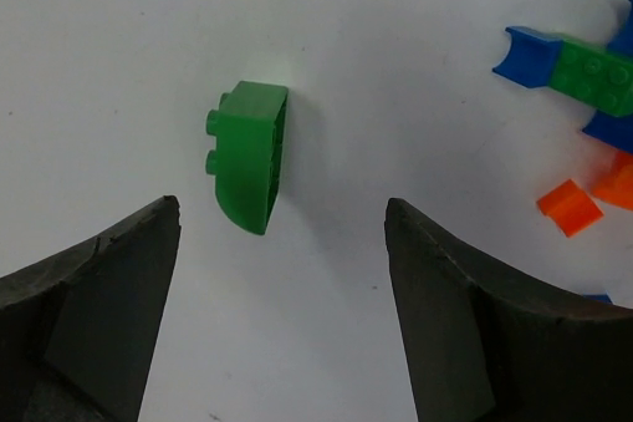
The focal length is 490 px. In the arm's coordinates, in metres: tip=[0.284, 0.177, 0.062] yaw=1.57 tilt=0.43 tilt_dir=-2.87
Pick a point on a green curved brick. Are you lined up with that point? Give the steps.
Green curved brick: at (251, 154)
Going straight down, the gripper lands at: (301, 136)
Offset right in the image: about -0.013 m
Offset up in the image: about 0.006 m, ignoring height (the point only appears below the landing spot because of the viewpoint)
Image right, in the arm's axes = (cos(yaw), sin(yaw)) = (cos(1.57), sin(1.57)) = (0.001, 1.000)
Image up, in the arm's axes = (-sin(yaw), cos(yaw)) = (-1.000, 0.001)
Move = offset right * image right + offset up * image up = -0.013 * (0.001, 1.000) + 0.006 * (-1.000, 0.001) = (-0.006, -0.013) m
New position = tip + move = (0.284, 0.177) + (-0.006, -0.013) = (0.278, 0.164) m
Distance to move = sqrt((-0.006)^2 + (-0.013)^2) = 0.014 m
Lined up (within 0.02 m)? 0.014 < 0.02, so yes
